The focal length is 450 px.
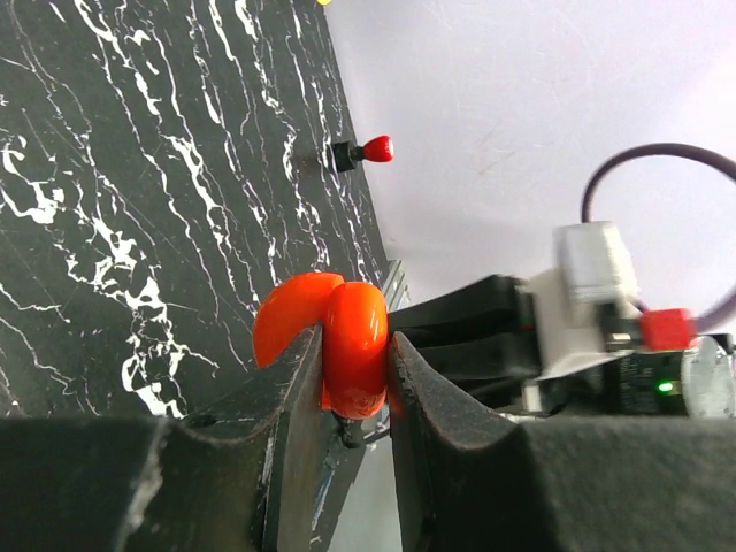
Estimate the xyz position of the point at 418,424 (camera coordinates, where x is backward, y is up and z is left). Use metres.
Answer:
(-0.069, -0.022, -0.009)

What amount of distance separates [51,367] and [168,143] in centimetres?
17.6

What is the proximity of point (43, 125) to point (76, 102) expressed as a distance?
0.03 m

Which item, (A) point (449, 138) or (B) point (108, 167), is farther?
(A) point (449, 138)

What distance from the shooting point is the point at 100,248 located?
269mm

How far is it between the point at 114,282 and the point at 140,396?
74 mm

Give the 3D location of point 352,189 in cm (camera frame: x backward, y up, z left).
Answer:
(-67.6, 13.4, 1.1)

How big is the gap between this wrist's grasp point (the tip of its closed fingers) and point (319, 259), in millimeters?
406

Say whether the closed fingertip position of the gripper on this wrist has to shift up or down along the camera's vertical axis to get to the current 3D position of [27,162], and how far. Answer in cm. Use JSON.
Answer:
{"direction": "up", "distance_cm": 8.0}

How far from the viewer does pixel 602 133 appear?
2.124 feet

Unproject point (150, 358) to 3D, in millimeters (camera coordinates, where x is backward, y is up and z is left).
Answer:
(-296, -52, 138)

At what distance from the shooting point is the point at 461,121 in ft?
2.27

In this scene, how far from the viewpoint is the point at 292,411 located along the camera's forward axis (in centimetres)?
8.8

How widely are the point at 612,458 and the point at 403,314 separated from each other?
0.24 metres

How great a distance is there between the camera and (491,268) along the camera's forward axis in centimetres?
80.7

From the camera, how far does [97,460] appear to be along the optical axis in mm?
33

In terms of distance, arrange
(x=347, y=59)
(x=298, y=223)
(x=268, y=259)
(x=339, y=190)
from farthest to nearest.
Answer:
(x=347, y=59), (x=339, y=190), (x=298, y=223), (x=268, y=259)

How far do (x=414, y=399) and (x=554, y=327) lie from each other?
0.17 meters

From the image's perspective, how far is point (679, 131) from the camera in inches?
24.28

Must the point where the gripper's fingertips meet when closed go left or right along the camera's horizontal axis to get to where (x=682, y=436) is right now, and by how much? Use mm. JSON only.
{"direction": "right", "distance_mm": 25}

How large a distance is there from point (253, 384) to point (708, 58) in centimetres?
73.1

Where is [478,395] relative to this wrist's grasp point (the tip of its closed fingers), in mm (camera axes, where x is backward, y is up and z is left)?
(-101, -46, -68)

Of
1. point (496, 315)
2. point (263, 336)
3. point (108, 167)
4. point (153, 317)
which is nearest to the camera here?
point (263, 336)

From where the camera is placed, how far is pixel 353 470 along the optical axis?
23.01 inches

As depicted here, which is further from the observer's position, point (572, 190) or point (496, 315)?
point (572, 190)

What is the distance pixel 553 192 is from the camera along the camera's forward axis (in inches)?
27.90

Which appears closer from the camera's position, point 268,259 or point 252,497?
point 252,497
